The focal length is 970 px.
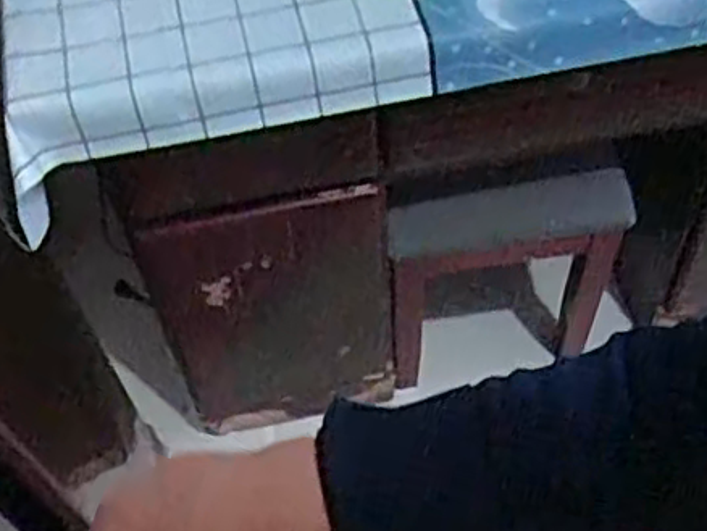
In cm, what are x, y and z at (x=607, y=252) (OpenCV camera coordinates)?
(41.1, -1.8, 154.9)

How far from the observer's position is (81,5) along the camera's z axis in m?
1.078

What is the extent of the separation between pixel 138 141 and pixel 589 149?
579 millimetres

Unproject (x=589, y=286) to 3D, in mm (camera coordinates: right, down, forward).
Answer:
(405, 38, 1636)

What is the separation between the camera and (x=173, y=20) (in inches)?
41.51

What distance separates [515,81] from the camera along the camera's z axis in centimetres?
106.3

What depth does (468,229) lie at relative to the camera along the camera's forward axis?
4.640ft

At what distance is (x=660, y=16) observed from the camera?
1.043 meters

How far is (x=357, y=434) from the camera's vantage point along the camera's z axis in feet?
1.524

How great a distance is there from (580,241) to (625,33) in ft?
1.642

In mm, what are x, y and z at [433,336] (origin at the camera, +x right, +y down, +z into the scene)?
(140, 126, 1666)

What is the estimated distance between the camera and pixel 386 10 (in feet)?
3.407

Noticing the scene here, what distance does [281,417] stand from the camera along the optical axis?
1680mm

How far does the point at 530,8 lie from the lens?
1.031m

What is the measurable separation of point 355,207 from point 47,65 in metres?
0.420

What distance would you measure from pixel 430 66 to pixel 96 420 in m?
0.758

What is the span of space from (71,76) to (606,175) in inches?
28.14

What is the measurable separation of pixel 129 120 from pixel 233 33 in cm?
14.1
